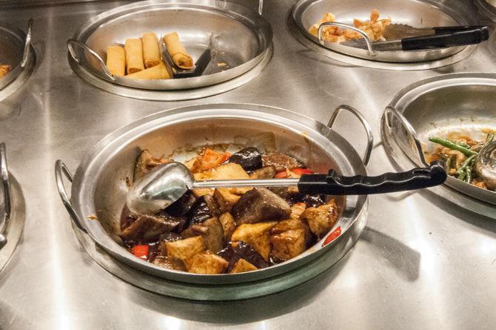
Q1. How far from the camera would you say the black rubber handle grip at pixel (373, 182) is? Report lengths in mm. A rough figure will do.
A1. 682 millimeters

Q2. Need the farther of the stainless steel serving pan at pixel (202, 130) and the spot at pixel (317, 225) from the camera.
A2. The stainless steel serving pan at pixel (202, 130)

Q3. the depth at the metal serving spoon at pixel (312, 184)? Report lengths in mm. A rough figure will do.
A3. 694 millimeters

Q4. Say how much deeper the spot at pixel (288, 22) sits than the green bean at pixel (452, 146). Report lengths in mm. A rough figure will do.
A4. 206 millimeters

